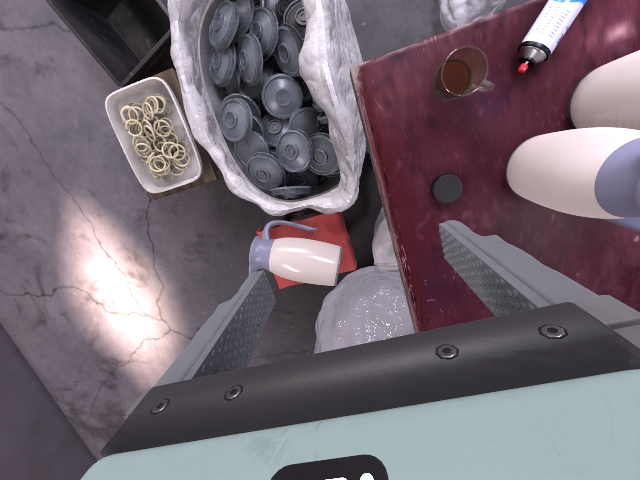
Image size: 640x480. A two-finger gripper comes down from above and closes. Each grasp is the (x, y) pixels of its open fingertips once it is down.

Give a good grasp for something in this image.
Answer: [[435, 204], [453, 169]]

